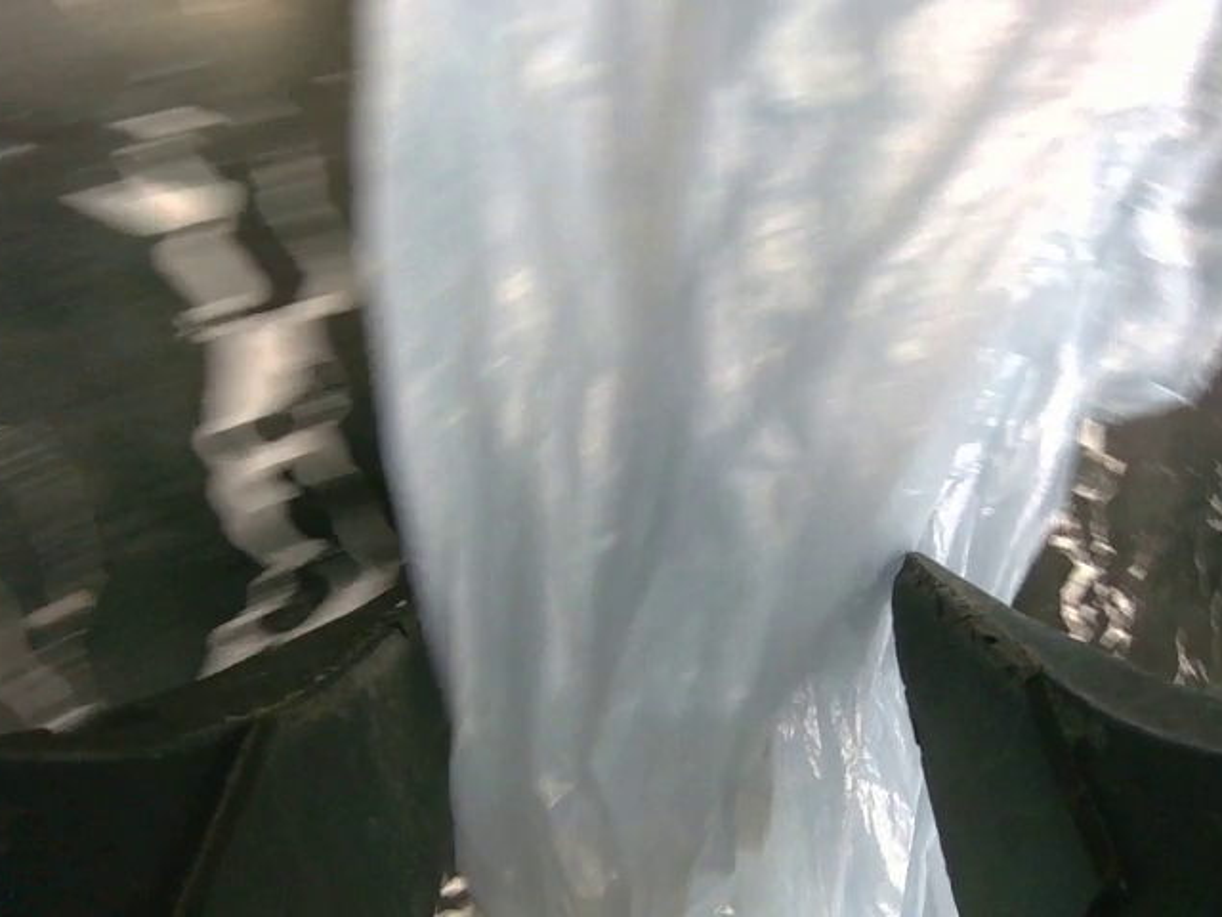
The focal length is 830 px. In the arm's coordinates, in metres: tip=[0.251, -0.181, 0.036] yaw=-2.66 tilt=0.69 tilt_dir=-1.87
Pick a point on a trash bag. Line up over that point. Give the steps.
Trash bag: pixel (800, 243)
Spot straight below the gripper: (630, 510)
Error right in the image ~ 0.040 m
Error up in the image ~ 0.051 m
Image right, in the arm's axes = (cos(yaw), sin(yaw)) = (cos(-2.66), sin(-2.66)) = (-0.886, -0.463)
Image up, in the arm's axes = (-sin(yaw), cos(yaw)) = (0.463, -0.886)
Move = error right * image right + error up * image up = 0.040 * (-0.886, -0.463) + 0.051 * (0.463, -0.886) = (-0.012, -0.064) m
Goal = tip + move = (0.251, -0.181) + (-0.012, -0.064) = (0.239, -0.245) m
Distance to move = sqrt((-0.012)**2 + (-0.064)**2) = 0.065 m
Already lined up (within 0.02 m)? 0.065 >= 0.02, so no
